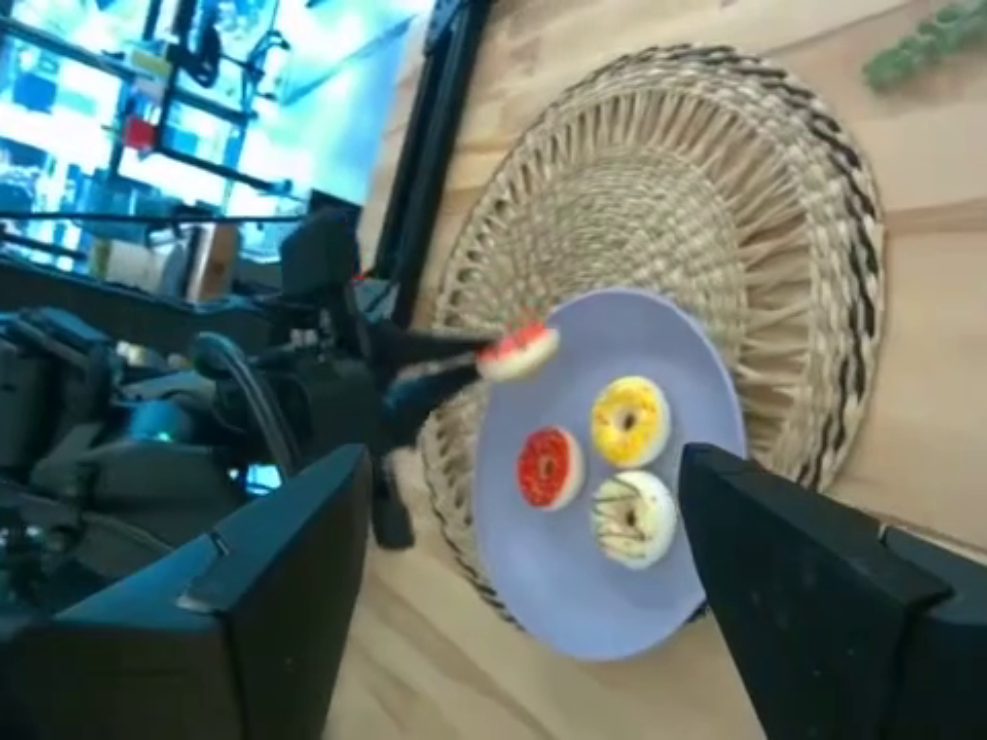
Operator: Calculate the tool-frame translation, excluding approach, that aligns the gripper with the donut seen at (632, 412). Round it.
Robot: It's 7 cm to the right and 9 cm down.
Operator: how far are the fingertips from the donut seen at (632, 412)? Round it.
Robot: It's 26 cm.
